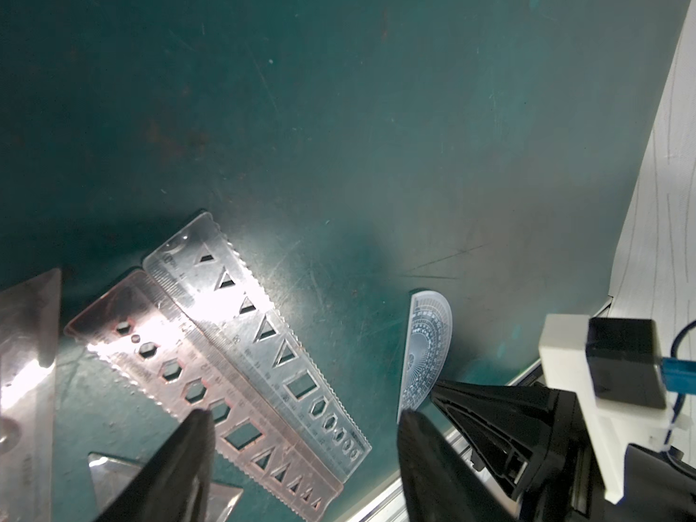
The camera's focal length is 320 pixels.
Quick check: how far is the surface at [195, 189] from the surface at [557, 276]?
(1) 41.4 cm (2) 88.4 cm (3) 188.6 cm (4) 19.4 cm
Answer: 1
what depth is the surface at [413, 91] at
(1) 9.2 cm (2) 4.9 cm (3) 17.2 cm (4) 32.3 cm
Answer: 3
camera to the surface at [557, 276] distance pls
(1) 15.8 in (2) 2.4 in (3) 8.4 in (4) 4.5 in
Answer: 1
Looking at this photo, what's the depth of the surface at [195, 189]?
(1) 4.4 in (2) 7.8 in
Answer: 1
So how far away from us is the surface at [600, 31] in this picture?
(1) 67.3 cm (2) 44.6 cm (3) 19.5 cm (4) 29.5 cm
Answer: 4
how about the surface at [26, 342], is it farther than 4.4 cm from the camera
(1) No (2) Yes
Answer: 2
